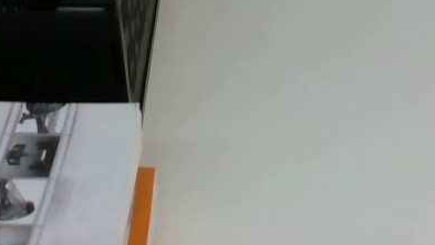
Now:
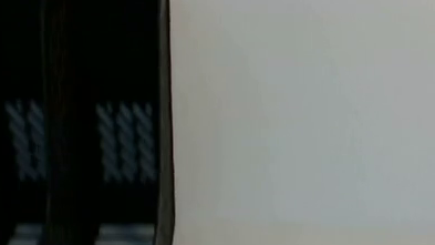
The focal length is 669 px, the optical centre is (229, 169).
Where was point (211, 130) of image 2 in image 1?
out of view
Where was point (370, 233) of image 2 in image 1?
out of view
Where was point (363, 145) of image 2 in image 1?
out of view
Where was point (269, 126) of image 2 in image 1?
out of view
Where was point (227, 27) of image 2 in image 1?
out of view
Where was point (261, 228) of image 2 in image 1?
out of view
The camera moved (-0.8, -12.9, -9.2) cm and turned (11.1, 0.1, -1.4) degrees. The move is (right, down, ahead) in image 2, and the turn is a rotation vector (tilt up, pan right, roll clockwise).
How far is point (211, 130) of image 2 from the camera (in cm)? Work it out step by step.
Same point in image 1: out of view, so can't triangulate
Estimated depth ≈ 63.0 cm
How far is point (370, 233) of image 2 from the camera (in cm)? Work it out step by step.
Same point in image 1: out of view, so can't triangulate
Estimated depth ≈ 62.2 cm
